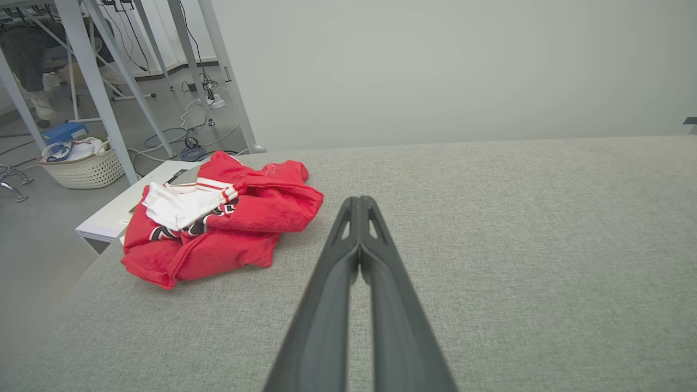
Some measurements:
> Is the point at (535, 98) nearer than 0.39 m to the camera or not?
No
> What's the depth to the point at (65, 98)?
Approximately 1.911 m
> How much greater is the camera distance to the point at (380, 100) than to the point at (262, 196)?
Approximately 0.374 m
> Distance of the point at (210, 314) from the lens?
Approximately 0.236 m
> How far back from the lens is the point at (187, 254)?
Approximately 0.241 m
> What distance is there between the point at (65, 98) and the point at (535, 98)?
Approximately 2.935 m
